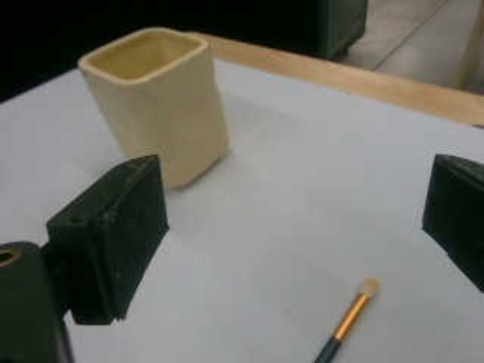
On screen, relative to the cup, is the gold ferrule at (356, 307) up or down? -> Down.
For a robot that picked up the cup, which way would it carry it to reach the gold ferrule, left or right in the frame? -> Right.
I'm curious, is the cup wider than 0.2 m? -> No.
